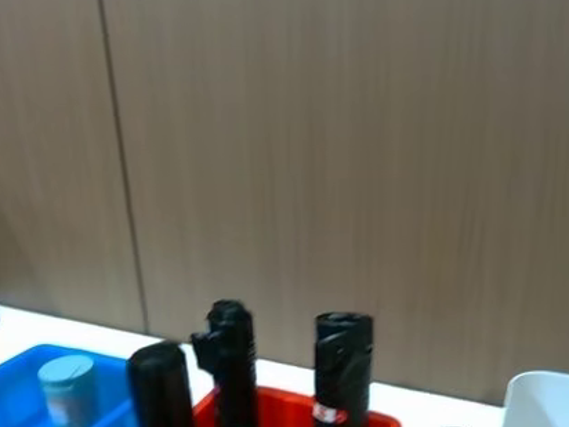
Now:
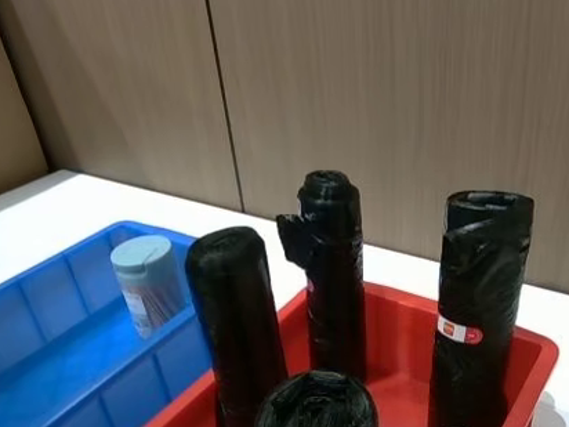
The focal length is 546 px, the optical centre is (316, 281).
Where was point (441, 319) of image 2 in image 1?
[316, 407]
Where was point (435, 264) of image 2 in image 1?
[310, 371]
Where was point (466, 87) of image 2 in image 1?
[329, 236]
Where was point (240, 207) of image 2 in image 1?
[144, 330]
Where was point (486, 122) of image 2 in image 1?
[345, 261]
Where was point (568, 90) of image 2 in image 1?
[399, 240]
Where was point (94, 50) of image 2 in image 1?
[13, 195]
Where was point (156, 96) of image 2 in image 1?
[71, 235]
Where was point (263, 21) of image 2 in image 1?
[170, 182]
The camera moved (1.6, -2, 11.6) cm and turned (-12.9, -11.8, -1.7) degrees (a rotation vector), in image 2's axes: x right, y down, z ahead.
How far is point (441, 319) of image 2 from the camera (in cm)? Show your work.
In image 1: (316, 407)
Lens distortion: small
With the camera's turn undone = (316, 407) rotated by (12.9, 11.8, 1.7) degrees = (427, 284)
Shift in y = 284 - 319 = -35 px
Pixels from centre = 284 - 281 = 3 px
Depth = (focal length * move down - pixels from centre * move ahead) / shift = (546 * (-2) - 3 * 11.6) / (-35) = (-1092 - 34.8) / (-35) = -1126.8 / (-35) = 32.2 cm
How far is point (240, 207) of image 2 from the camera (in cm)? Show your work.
In image 1: (144, 330)
Lens distortion: small
With the camera's turn undone = (144, 330) rotated by (12.9, 11.8, 1.7) degrees = (262, 203)
Shift in x = 262 - 240 = 22 px
Pixels from centre = 262 - 316 = -54 px
Depth = (focal length * move right - pixels from centre * move ahead) / shift = (546 * 1.6 - (-54) * 11.6) / 22 = (873.6 - (-626.4)) / 22 = 1500 / 22 = 68.2 cm
